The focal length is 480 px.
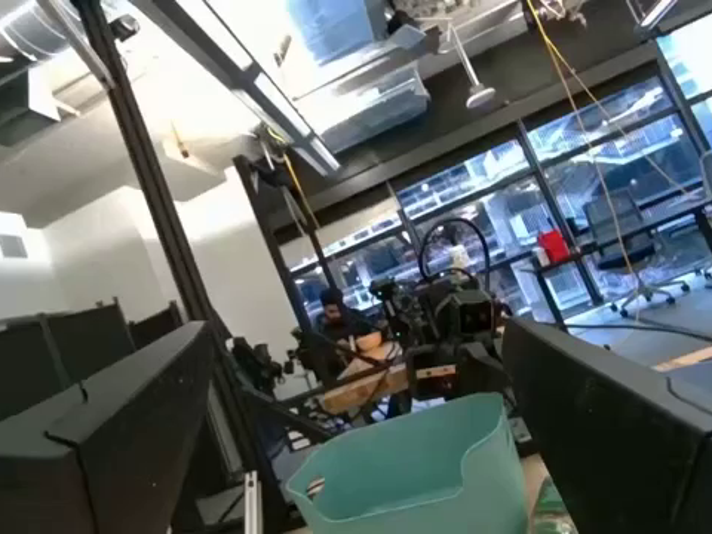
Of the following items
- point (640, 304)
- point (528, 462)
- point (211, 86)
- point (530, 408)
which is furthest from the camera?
point (640, 304)

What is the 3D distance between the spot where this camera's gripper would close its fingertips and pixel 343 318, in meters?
2.81

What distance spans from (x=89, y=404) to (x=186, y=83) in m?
3.47

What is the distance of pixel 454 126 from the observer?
15.877ft

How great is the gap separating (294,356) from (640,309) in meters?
3.69

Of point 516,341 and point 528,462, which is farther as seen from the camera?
point 528,462

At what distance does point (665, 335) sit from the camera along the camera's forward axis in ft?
12.05

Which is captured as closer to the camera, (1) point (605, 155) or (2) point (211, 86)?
(2) point (211, 86)

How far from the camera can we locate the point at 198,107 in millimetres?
3424

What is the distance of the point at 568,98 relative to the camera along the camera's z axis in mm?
4743

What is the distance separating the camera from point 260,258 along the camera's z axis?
3922mm

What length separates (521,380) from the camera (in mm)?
110

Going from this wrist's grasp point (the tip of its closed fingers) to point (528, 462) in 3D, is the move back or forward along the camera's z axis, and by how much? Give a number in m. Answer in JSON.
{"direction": "forward", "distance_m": 0.584}

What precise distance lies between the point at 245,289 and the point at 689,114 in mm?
4282

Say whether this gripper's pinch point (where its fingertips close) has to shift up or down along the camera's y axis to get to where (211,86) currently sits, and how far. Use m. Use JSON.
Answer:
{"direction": "up", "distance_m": 1.258}

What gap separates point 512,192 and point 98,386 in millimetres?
5008

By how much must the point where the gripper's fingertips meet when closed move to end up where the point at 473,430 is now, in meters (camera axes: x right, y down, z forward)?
(0.156, 0.205, 0.562)

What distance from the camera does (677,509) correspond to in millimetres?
69

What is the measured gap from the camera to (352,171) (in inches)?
194.17

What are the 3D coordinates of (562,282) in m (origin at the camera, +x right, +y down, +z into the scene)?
(1.935, 0.145, 4.692)

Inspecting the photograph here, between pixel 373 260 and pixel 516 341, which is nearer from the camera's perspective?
pixel 516 341

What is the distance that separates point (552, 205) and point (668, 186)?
103.2 cm

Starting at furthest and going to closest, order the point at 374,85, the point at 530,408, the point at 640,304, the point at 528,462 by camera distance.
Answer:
the point at 640,304, the point at 374,85, the point at 528,462, the point at 530,408

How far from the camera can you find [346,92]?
13.774 feet

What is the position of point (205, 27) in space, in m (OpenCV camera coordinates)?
(-0.772, -1.226, 2.409)

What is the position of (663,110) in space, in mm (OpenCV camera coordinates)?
(2850, -1455, 4663)

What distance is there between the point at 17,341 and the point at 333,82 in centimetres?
293.5
